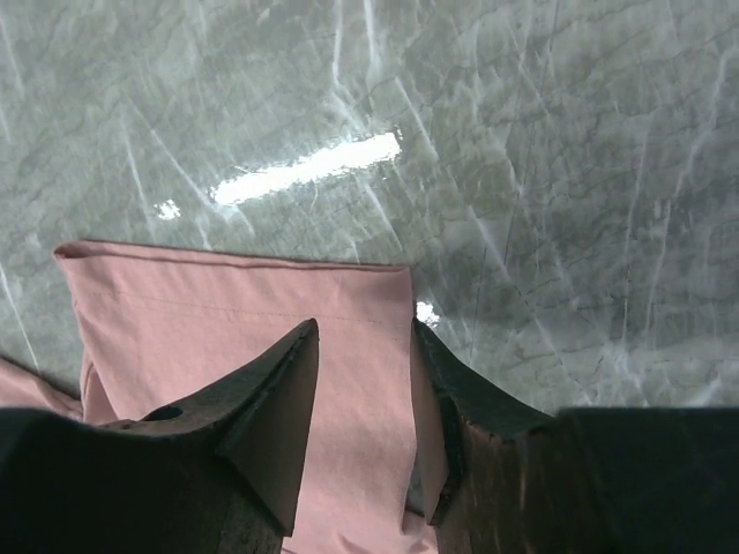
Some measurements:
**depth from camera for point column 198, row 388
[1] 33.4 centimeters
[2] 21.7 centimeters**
2

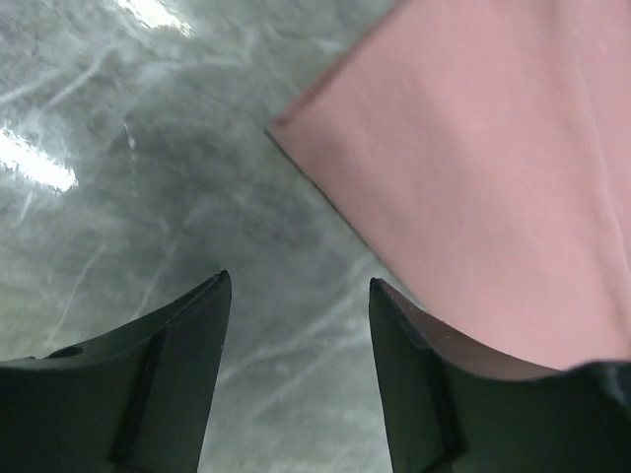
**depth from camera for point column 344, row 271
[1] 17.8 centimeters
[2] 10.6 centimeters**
1

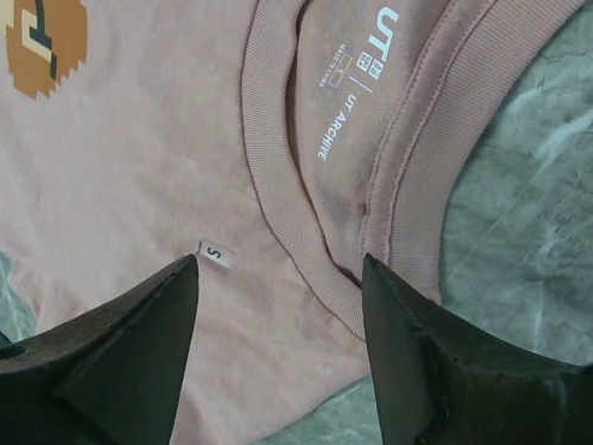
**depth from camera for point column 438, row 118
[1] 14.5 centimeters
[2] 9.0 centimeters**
1

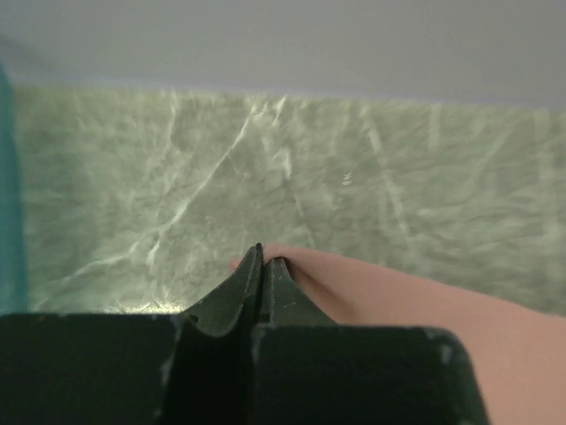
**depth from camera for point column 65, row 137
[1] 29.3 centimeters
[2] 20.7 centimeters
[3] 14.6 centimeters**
1

